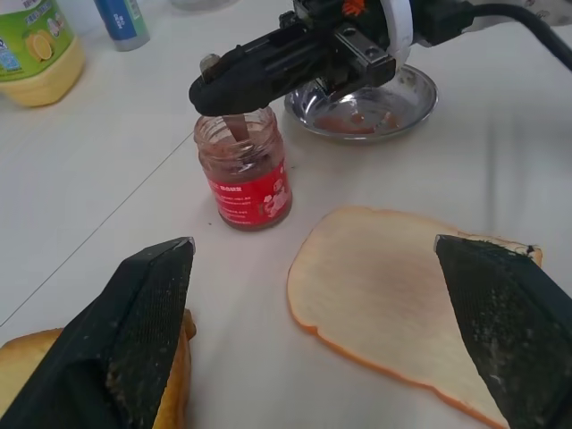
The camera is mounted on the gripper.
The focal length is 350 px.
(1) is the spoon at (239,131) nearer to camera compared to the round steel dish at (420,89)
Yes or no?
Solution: yes
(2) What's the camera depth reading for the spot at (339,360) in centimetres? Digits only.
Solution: 19.0
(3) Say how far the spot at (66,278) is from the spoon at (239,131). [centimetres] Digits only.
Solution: 17.0
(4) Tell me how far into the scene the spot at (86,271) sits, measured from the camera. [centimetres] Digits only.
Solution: 25.7
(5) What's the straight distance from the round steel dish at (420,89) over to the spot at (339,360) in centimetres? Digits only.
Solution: 25.8
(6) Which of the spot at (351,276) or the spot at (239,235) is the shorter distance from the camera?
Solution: spot at (351,276)
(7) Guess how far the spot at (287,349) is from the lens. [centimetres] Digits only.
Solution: 19.8
